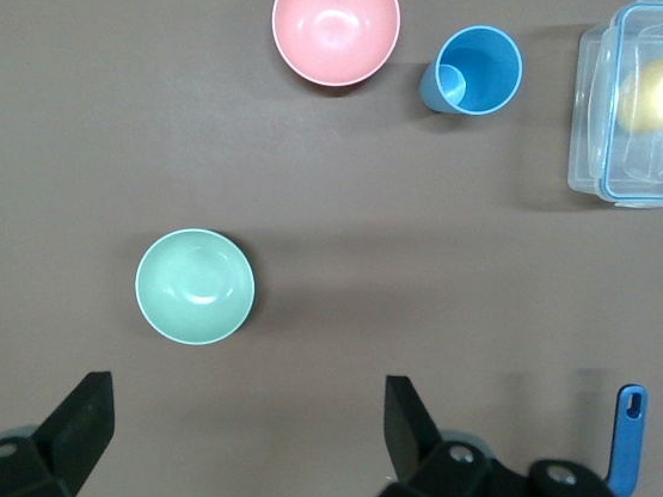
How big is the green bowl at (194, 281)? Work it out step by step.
True size ≈ 13.5 cm
Edge pixels: (135, 286), (253, 286)
Size in the image = 253 − 135 = 118 px
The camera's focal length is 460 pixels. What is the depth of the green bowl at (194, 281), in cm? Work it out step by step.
Depth = focal length × true size / size in the image = 460 × 13.5 / 118 = 52.6 cm
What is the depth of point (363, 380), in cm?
58.6
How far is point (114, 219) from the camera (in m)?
0.57
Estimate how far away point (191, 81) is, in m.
0.55
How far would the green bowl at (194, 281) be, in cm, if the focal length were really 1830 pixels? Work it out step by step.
Depth = focal length × true size / size in the image = 1830 × 13.5 / 118 = 209.4 cm
